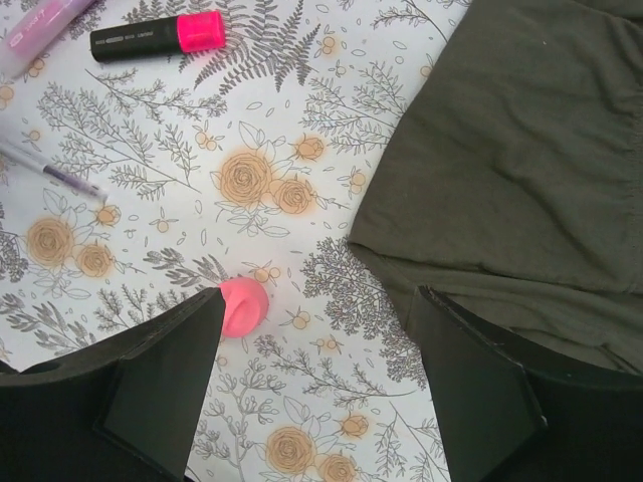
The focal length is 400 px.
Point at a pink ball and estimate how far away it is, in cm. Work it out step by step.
Position in the image: (243, 304)
Edge pixels: (242, 278), (247, 335)
Size in the image = √((247 - 242)² + (335 - 278)²) = 57 px
Physical size ≈ 4.2 cm
Distance = focal length · physical size / size in the image = 400 · 4.2 / 57 = 29.5 cm
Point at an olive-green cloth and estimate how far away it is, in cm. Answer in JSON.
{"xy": [522, 171], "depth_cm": 27.1}
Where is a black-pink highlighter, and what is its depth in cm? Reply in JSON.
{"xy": [156, 38], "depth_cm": 29.8}
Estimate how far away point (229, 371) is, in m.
0.316
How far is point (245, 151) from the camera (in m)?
0.311
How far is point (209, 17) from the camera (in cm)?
29.4
